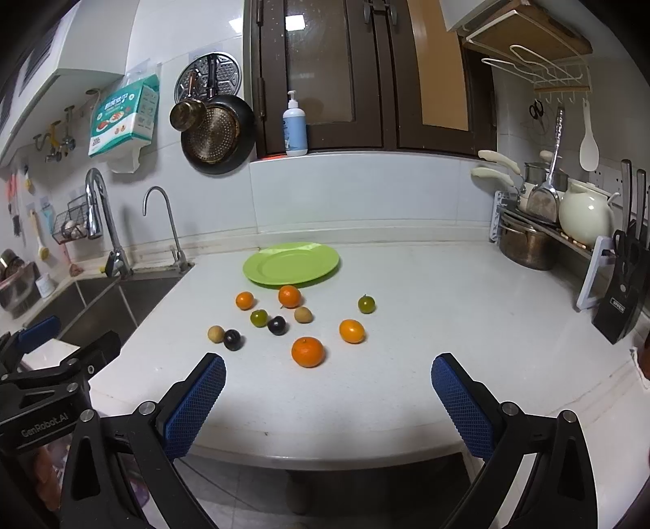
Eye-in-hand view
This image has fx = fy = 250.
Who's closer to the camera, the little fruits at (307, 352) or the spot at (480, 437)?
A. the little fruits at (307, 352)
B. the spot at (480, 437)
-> B.
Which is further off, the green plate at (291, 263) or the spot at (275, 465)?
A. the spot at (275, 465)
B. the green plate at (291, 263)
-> B.
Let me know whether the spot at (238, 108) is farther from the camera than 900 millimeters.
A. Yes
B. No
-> B.
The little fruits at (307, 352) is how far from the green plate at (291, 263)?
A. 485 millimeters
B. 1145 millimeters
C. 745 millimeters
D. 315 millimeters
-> D.
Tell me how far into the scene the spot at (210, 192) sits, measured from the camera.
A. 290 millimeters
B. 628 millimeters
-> B.
